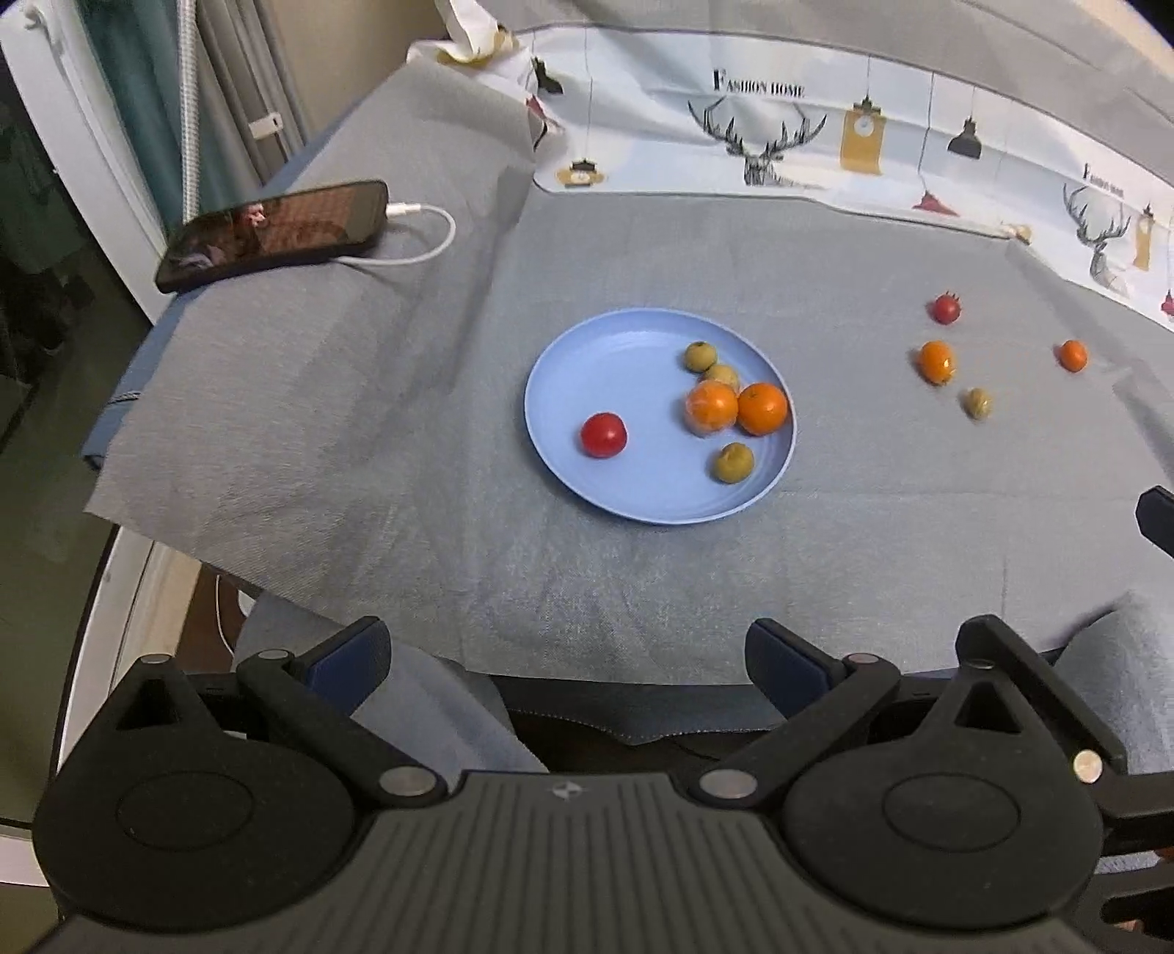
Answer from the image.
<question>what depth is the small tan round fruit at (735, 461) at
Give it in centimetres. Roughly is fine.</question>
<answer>The camera is separated from the small tan round fruit at (735, 461) by 35 cm.</answer>
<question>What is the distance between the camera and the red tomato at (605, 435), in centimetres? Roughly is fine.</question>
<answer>The red tomato at (605, 435) appears at a camera distance of 36 cm.</answer>
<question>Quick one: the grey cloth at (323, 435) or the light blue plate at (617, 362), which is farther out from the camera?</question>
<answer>Comparing the grey cloth at (323, 435) and the light blue plate at (617, 362), the more distant object is the light blue plate.</answer>
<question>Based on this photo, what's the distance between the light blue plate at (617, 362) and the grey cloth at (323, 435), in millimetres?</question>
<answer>Straight-line distance, the light blue plate at (617, 362) to the grey cloth at (323, 435): 239 mm.</answer>
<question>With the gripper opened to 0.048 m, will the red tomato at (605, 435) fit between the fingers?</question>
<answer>Yes.</answer>
